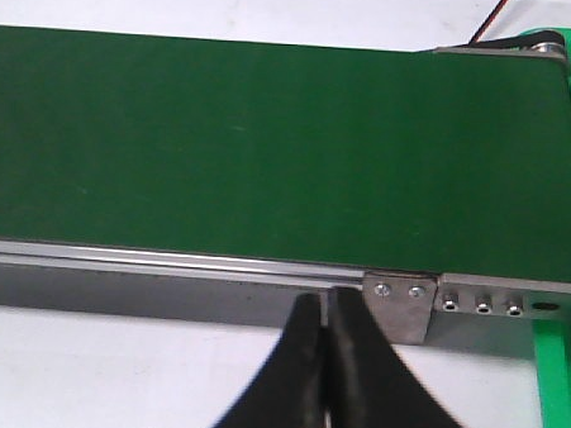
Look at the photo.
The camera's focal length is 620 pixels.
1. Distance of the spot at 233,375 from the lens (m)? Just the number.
0.328
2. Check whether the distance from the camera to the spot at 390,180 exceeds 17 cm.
Yes
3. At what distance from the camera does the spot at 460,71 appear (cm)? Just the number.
35.1
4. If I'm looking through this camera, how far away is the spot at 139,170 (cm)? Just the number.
31.9
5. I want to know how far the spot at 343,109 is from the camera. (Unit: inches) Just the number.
13.3
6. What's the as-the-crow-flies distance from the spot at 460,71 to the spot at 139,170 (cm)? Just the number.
18.7
